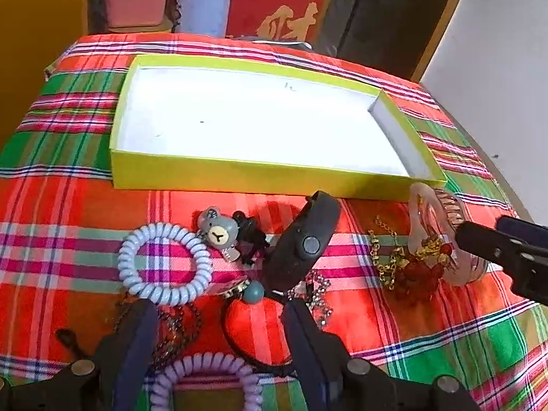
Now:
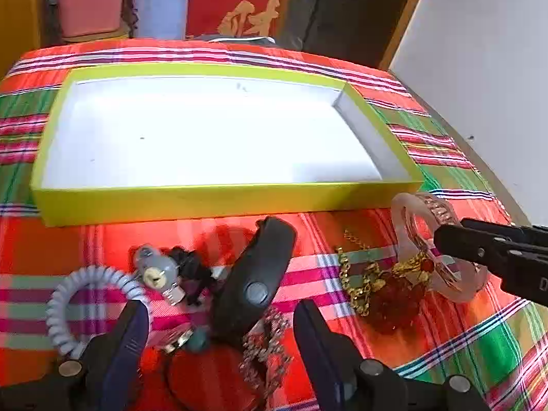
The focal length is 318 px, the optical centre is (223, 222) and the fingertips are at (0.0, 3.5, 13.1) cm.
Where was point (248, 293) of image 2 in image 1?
[305, 245]
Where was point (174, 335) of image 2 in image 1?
[232, 285]
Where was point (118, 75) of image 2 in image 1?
[178, 65]
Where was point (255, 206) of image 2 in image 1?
[300, 188]
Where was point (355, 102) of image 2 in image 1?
[389, 109]
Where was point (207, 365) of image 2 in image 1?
[259, 313]
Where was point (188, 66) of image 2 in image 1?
[240, 63]
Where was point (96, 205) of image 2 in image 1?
[166, 171]
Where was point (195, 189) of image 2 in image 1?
[255, 164]
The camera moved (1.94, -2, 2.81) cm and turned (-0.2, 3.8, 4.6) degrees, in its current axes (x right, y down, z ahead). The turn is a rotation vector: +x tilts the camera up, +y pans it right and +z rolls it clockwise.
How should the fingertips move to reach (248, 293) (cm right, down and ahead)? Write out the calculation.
Same point in image 1: (305, 245)
Lens distortion: small
With the camera's turn undone = (305, 245) rotated by (0.2, -3.8, -4.6) degrees = (284, 238)
Disparity in y = 238 − 293 = -55 px
Pixels from centre = 238 − 222 = 16 px
Depth = (focal length × move down − pixels from centre × move ahead) / disparity = (318 × (-2) − 16 × 2.81) / (-55) = (-636 − 44.96) / (-55) = -680.96 / (-55) = 12.4 cm
Right of the camera = (x − centre x) × depth / focal length = (248 − 223) × 12.4 / 318 = 1.0 cm
Down from the camera = (y − centre y) × depth / focal length = (293 − 222) × 12.4 / 318 = 2.8 cm
Offset = (right, down, depth) − fingertips = (1.0, 2.8, 12.4) − (0.0, 3.5, 13.1) = (1.0, -0.7, -0.7) cm
Is that point where the fingertips would close? yes
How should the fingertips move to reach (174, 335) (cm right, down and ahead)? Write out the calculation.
Same point in image 1: (232, 285)
Lens distortion: too large to triangulate
Depth ≈ 14.4 cm
Right of the camera ≈ -2.3 cm
Down from the camera ≈ 5.4 cm
Offset = (right, down, depth) − fingertips = (-2.3, 5.4, 14.4) − (0.0, 3.5, 13.1) = (-2.3, 1.9, 1.3) cm
Is that point where the fingertips would close? no
